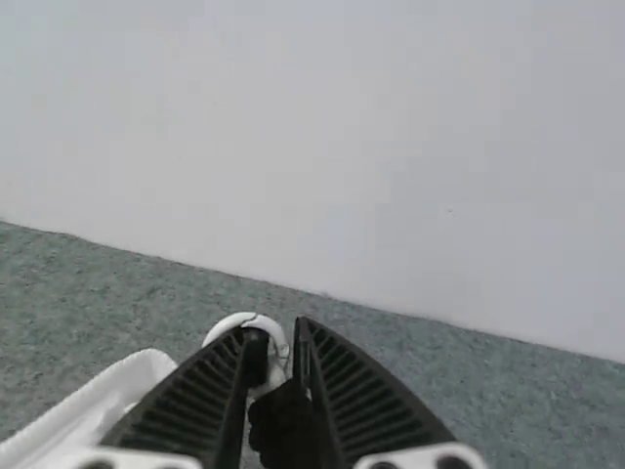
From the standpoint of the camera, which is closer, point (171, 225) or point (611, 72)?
point (611, 72)

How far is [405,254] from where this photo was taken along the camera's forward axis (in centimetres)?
44.1

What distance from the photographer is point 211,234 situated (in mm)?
455

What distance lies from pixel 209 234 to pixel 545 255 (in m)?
0.331

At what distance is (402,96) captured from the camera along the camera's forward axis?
356 millimetres

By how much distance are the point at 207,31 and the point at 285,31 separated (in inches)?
2.55

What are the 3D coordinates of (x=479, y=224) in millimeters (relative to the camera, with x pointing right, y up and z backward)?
(148, 10, -411)

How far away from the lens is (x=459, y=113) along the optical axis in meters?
0.357

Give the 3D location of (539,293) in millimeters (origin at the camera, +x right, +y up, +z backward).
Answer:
(219, -59, -444)

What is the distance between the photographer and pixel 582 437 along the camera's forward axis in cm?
37.8

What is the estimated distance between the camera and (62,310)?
0.399 metres

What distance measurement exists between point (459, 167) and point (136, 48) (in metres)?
0.294

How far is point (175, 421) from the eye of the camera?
85 mm

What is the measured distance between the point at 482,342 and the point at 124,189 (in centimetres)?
40.0

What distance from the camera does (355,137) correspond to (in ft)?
1.246

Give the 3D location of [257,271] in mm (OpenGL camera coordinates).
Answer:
(-68, -38, -470)

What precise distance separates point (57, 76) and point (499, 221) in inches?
16.75

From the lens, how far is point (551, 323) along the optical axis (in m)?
0.457

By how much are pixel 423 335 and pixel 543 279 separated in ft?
0.425
